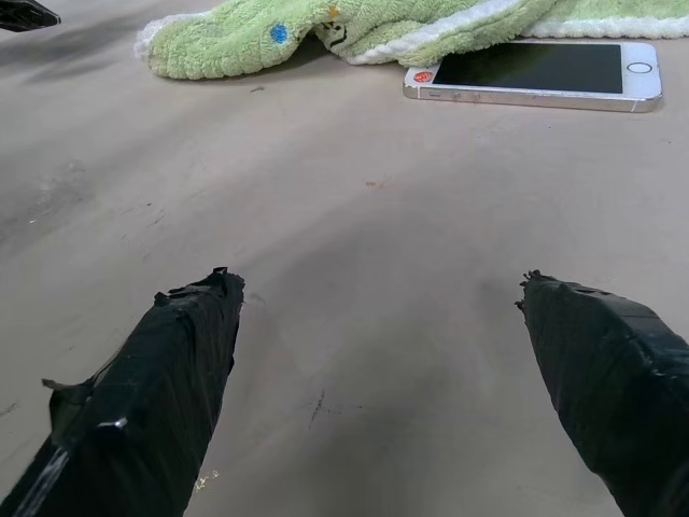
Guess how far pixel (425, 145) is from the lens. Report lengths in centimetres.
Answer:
The depth is 19.1 cm.
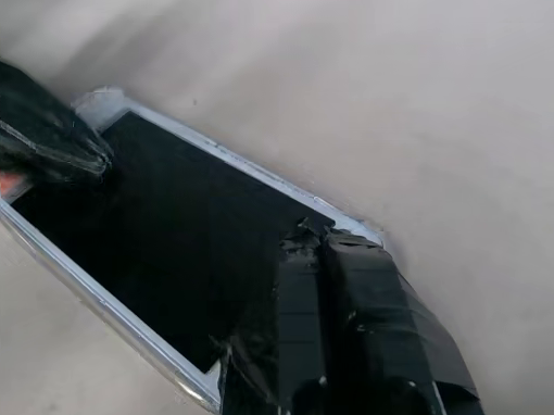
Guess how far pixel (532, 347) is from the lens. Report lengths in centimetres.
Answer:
The depth is 9.2 cm.
